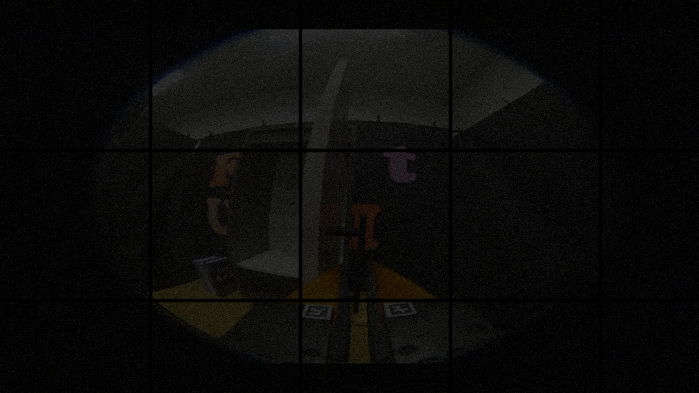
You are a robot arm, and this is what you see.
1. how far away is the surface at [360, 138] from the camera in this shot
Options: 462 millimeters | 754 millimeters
754 millimeters
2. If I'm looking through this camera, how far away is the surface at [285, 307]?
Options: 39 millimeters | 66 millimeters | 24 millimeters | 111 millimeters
66 millimeters
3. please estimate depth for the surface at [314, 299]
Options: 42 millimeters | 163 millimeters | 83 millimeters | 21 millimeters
83 millimeters
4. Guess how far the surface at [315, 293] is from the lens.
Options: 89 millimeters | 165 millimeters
89 millimeters
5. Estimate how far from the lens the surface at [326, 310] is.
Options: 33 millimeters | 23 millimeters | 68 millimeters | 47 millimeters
68 millimeters
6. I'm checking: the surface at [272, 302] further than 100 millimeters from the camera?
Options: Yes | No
No
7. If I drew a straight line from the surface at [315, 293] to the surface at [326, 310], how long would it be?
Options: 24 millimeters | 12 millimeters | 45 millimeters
24 millimeters
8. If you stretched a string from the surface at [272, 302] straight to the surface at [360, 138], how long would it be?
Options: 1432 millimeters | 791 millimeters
791 millimeters
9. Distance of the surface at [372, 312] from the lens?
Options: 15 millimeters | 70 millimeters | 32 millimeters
70 millimeters
